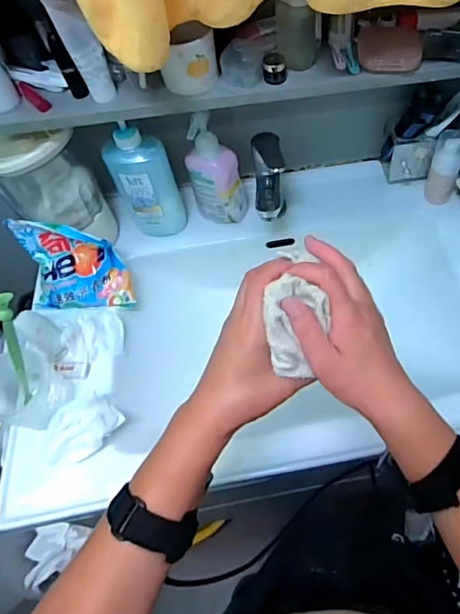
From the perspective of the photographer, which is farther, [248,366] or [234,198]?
[234,198]

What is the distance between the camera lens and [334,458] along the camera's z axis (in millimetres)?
627

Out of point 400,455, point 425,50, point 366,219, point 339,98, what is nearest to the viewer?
point 400,455

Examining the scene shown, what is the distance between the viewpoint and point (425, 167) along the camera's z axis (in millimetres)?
760

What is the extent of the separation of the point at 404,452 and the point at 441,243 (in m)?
0.486

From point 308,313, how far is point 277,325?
2.7 centimetres

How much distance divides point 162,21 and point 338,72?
245mm

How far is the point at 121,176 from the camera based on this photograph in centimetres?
71.0

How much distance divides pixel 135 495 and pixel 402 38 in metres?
0.569

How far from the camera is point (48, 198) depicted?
29.22 inches

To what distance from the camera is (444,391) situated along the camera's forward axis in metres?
0.773

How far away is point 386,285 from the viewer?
0.809m

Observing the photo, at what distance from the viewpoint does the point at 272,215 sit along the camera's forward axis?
0.663 m

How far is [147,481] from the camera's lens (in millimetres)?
404

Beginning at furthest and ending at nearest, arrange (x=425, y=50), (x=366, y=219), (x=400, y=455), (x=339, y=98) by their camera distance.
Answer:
1. (x=366, y=219)
2. (x=339, y=98)
3. (x=425, y=50)
4. (x=400, y=455)

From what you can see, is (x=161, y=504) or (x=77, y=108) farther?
(x=77, y=108)

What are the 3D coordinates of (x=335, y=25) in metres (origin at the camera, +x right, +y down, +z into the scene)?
(0.135, -0.365, 0.543)

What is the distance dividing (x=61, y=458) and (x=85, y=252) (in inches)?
11.13

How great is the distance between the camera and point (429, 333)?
2.548 feet

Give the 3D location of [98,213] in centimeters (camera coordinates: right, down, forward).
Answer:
(-20.6, -15.8, 78.4)

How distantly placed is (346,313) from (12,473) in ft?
1.762

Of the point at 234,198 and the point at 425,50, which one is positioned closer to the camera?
the point at 425,50

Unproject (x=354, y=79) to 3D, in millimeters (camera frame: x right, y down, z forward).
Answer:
(156, -285, 533)
